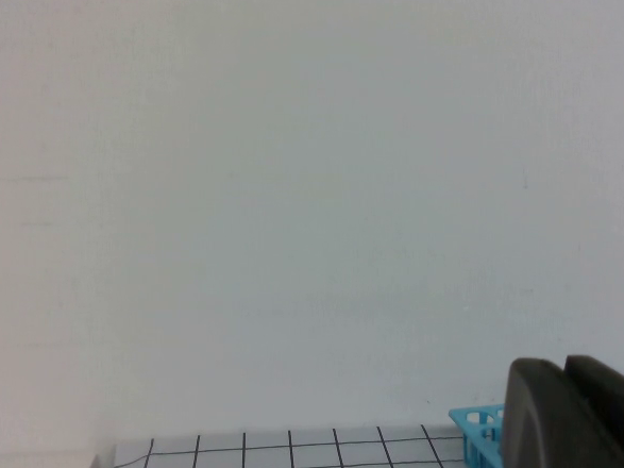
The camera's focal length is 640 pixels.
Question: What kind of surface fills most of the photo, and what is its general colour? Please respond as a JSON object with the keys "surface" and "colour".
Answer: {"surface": "plain flat surface", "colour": "pale grey-white"}

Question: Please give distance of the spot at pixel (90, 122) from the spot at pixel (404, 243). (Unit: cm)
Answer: approximately 31.5 cm

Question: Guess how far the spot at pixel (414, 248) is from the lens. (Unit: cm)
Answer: approximately 64.3 cm

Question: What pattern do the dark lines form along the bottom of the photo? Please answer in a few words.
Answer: A grid of squares

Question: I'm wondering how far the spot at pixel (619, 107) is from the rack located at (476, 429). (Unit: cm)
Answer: approximately 33.8 cm

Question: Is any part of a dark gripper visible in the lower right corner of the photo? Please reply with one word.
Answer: Yes

